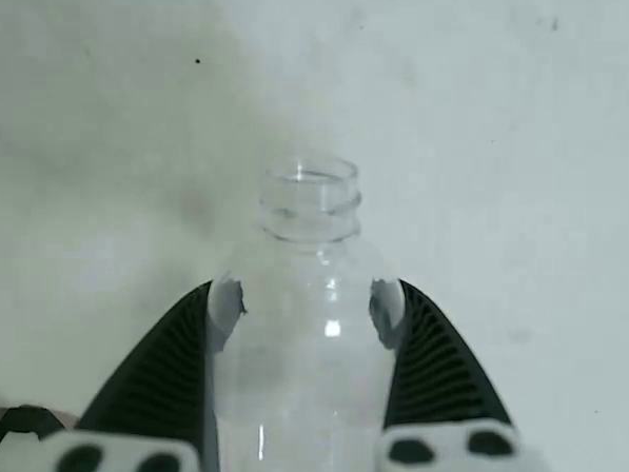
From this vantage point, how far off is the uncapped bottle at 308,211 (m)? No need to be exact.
0.14

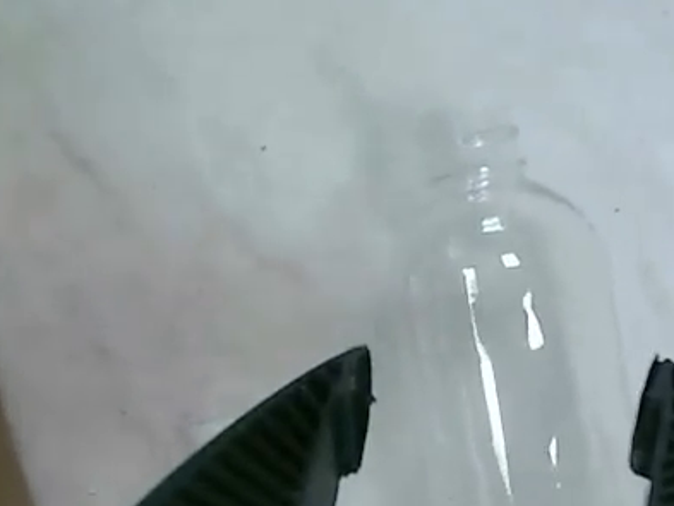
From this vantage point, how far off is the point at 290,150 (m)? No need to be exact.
0.18

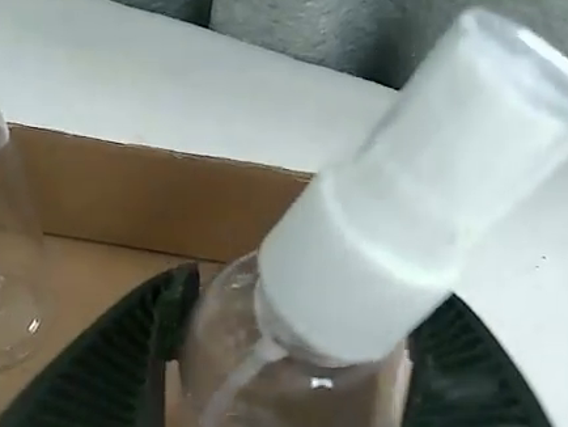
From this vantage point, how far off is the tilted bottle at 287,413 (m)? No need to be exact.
0.11

